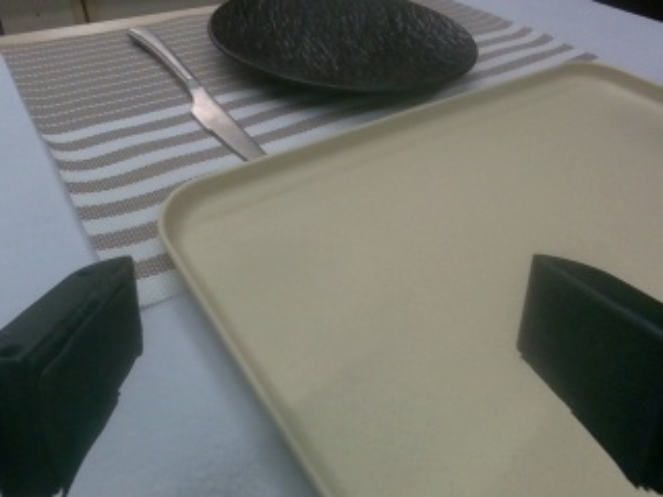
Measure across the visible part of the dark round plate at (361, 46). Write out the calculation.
True span ≈ 19.6 cm
Edge pixels: (218, 45), (475, 45)
Span in pixels = 475 - 218 = 257 px
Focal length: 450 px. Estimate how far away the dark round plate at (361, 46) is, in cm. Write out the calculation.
Depth = focal length × true span / span in pixels = 450 × 19.6 / 257 = 34.3 cm
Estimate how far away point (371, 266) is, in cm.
20.7
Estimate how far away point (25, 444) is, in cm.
6.2
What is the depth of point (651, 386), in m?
0.066
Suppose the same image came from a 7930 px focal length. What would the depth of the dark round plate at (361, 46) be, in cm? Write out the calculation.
Depth = focal length × true span / span in pixels = 7930 × 19.6 / 257 = 604.8 cm
